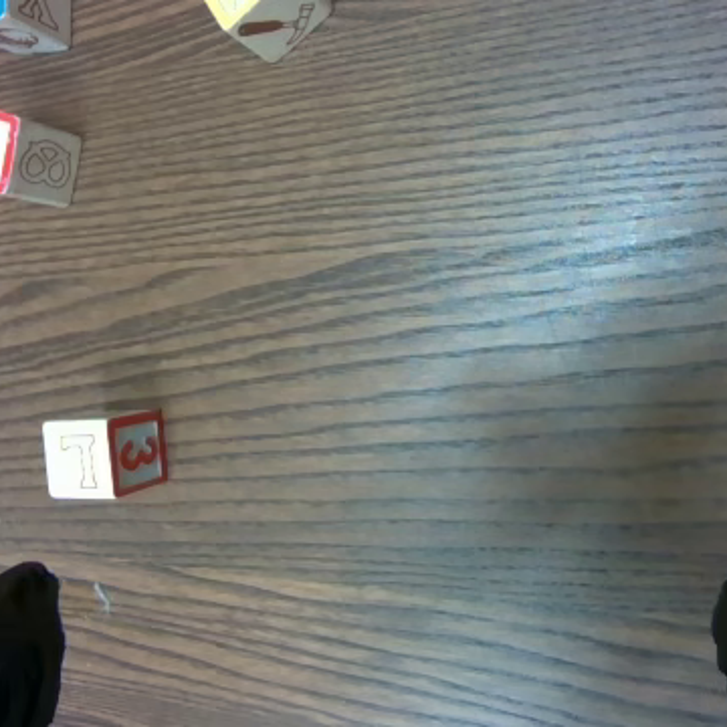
To grasp the cube at <108, 453>, the gripper must open about 1 inch.
Judging by eye, the cube at <108, 453> is 9 inches from the camera.
